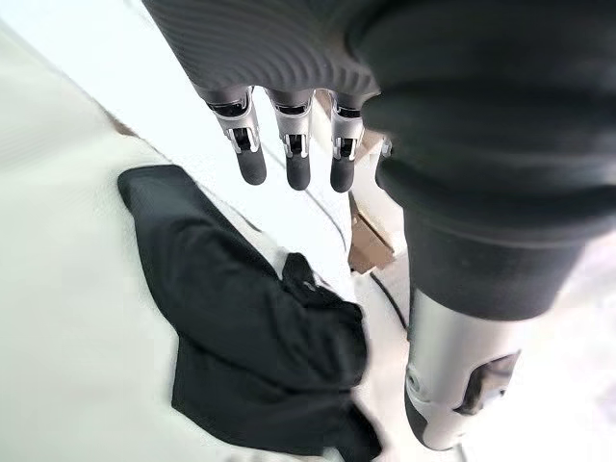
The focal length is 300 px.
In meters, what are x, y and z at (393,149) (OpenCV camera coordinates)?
(0.016, -0.020, 0.061)

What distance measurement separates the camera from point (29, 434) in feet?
0.52

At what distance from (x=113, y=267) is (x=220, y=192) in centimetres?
20.8

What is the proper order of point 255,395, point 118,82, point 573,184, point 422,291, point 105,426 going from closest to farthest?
point 573,184 < point 422,291 < point 105,426 < point 255,395 < point 118,82

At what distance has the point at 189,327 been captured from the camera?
0.27 metres

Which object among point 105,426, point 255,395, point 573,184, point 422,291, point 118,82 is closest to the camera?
point 573,184

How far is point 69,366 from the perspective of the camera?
0.19 meters

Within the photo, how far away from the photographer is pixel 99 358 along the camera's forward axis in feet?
0.66

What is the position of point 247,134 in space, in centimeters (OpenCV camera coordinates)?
(-3.1, -5.3, 14.2)

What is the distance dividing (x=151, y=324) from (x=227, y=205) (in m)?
0.22

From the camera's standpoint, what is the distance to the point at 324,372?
34.1 centimetres

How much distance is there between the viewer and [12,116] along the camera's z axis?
24.7cm

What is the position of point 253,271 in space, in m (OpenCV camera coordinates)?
(-0.073, 0.029, 0.360)

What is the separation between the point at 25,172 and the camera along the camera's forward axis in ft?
0.76

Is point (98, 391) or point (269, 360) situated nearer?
point (98, 391)

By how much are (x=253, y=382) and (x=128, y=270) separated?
149 mm

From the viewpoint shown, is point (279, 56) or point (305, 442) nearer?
point (279, 56)

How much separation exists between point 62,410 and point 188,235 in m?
0.18

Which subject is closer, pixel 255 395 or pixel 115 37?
pixel 255 395

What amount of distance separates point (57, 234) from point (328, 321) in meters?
0.28

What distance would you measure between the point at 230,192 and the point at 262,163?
0.975ft

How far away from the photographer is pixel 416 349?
0.245ft

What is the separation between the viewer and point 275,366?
1.009 ft
